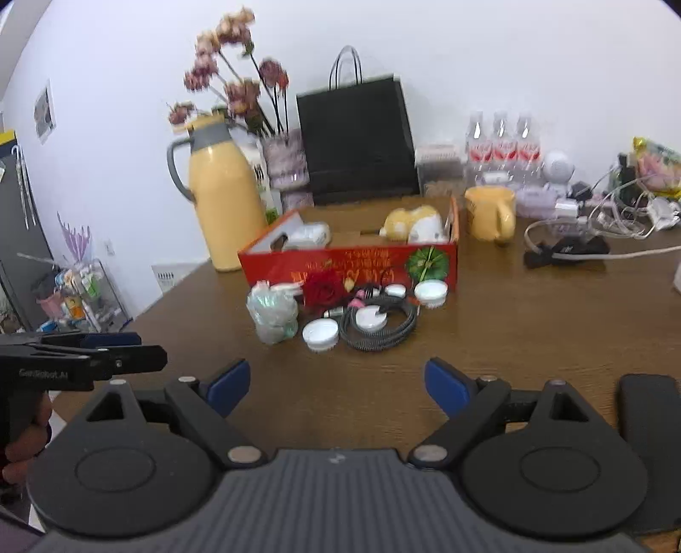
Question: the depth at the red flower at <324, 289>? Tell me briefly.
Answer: About 410 mm from the camera.

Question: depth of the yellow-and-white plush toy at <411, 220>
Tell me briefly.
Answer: 527 mm.

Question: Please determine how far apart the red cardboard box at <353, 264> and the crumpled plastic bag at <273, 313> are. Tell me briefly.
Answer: 128 mm or so.

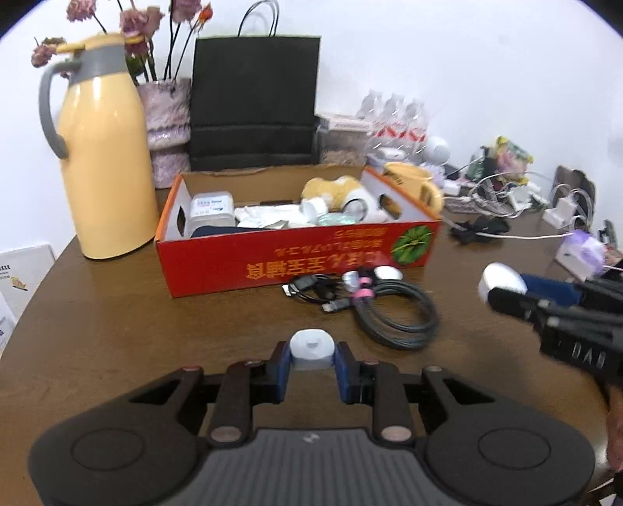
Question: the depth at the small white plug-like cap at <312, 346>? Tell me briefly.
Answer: About 139 mm from the camera.

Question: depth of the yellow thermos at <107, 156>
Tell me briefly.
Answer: 263 mm.

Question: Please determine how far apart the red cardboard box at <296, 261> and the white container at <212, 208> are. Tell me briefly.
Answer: 154 mm or so.

